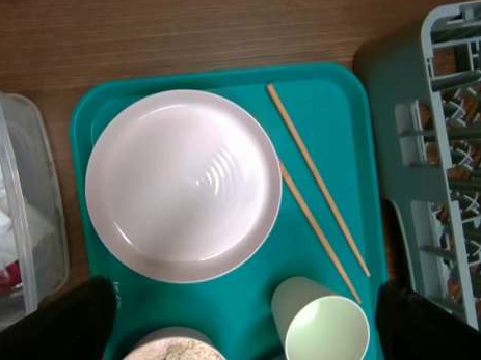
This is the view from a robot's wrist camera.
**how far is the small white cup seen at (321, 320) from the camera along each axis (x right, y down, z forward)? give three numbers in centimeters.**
(6.7, 13.2, 30.5)

